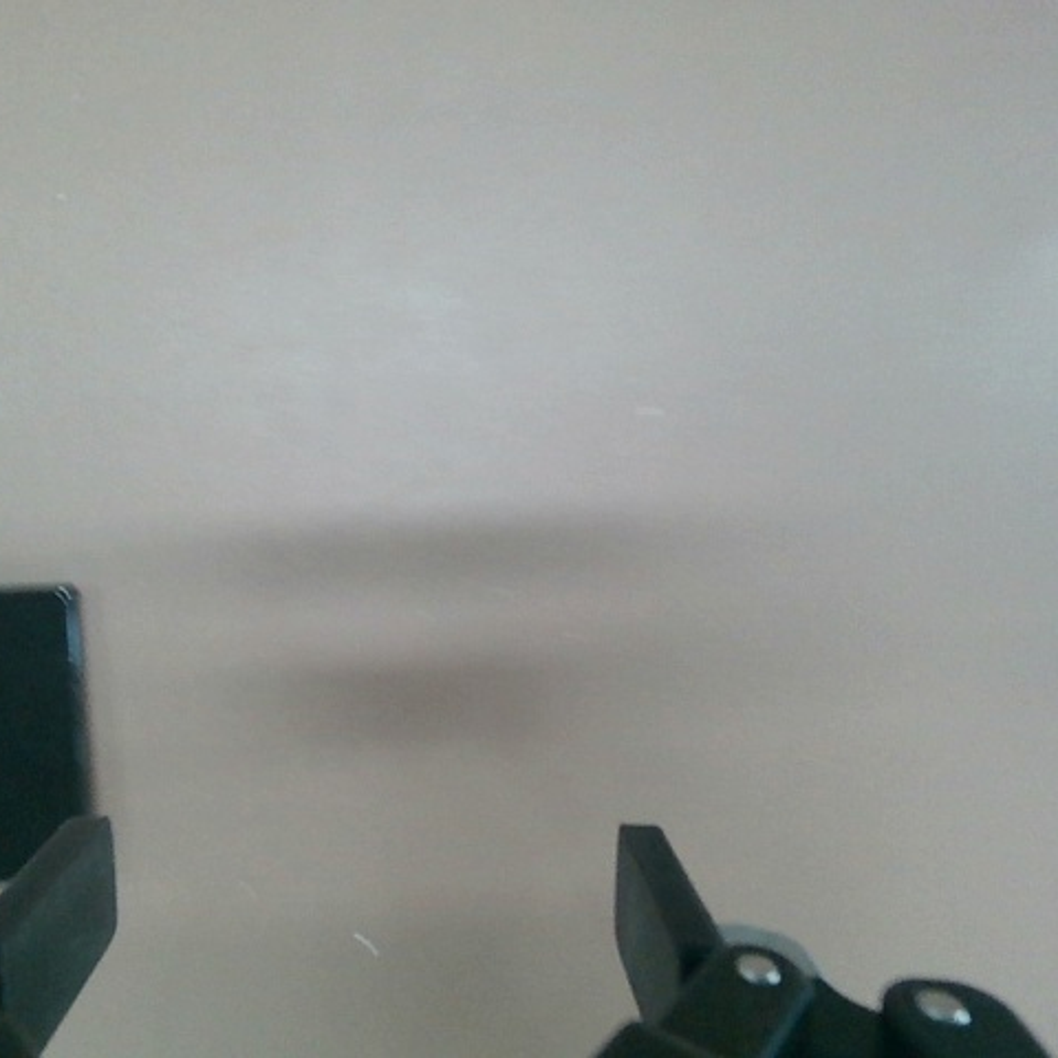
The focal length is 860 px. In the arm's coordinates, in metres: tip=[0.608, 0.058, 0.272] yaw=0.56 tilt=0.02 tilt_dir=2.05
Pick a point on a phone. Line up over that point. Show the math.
Phone: at (7, 640)
Going straight down, the gripper lands at: (403, 601)
Gap right in the image: about -0.202 m
Gap up in the image: about -0.016 m
Image right, in the arm's axes = (cos(yaw), sin(yaw)) = (cos(0.56), sin(0.56)) = (0.847, 0.531)
Image up, in the arm's axes = (-sin(yaw), cos(yaw)) = (-0.531, 0.847)
Move = gap right * image right + gap up * image up = -0.202 * (0.847, 0.531) + (-0.016) * (-0.531, 0.847) = (-0.163, -0.121) m
Goal = tip + move = (0.608, 0.058) + (-0.163, -0.121) = (0.445, -0.063) m
Length of the move = sqrt((-0.163)^2 + (-0.121)^2) = 0.203 m
Lined up already (within 0.02 m)? 0.203 >= 0.02, so no
